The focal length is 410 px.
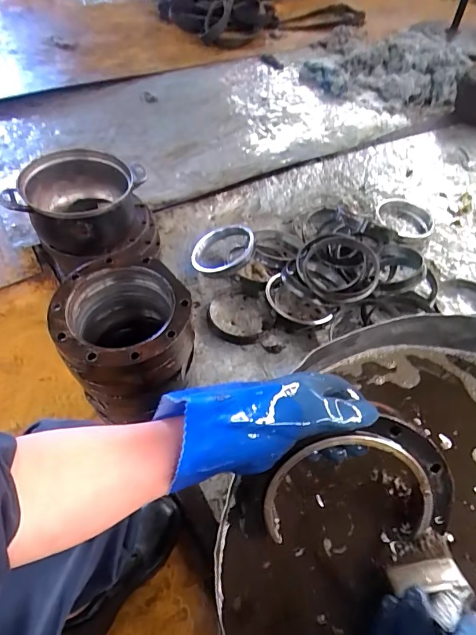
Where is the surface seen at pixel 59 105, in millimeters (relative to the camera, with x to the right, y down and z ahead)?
(-706, -836, 1617)

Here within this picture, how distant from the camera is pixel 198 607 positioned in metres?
0.67

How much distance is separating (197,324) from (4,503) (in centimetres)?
74.7

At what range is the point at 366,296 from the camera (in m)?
0.93

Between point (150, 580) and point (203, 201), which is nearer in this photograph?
point (150, 580)

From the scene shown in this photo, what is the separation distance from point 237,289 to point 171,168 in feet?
2.03

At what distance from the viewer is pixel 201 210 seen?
1.20 m

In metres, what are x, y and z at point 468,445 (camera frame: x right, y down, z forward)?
(0.288, 0.159, 0.512)

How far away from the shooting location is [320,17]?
2016 mm

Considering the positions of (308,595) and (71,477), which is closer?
(71,477)

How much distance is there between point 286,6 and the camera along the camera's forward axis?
87.62 inches

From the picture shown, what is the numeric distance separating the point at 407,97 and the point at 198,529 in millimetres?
1752

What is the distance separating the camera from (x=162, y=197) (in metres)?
1.30

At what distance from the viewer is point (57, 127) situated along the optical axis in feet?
5.23

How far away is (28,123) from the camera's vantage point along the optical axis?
1.63 metres

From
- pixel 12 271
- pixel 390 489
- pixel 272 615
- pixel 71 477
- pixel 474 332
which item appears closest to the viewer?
pixel 71 477

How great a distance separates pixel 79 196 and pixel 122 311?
39.4 centimetres

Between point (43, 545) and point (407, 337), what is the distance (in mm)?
497

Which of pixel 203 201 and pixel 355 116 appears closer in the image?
pixel 203 201

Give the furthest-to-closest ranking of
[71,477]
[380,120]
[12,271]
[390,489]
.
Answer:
[380,120], [12,271], [390,489], [71,477]

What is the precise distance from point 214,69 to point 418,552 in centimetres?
199.3

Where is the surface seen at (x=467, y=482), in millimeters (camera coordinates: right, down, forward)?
(270, 194, 484)

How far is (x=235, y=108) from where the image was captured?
160.6 cm
